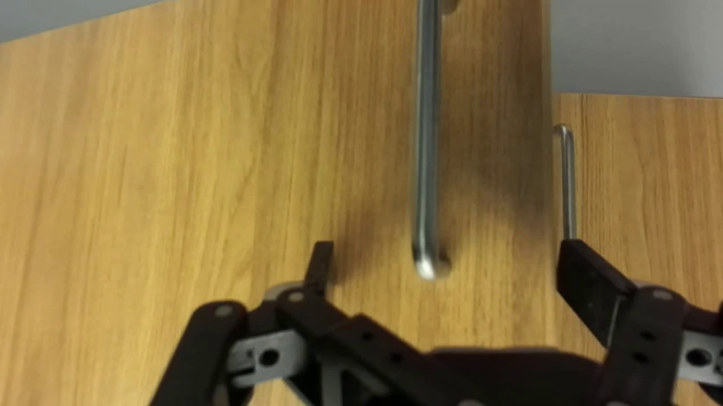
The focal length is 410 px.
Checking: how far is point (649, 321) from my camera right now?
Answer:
approximately 9.7 cm
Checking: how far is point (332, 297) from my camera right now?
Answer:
approximately 15.7 cm
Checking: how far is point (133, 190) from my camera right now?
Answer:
approximately 19.1 cm
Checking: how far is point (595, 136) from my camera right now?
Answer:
approximately 31.8 cm
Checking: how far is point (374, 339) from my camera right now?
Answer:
approximately 9.1 cm
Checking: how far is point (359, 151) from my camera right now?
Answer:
approximately 16.6 cm
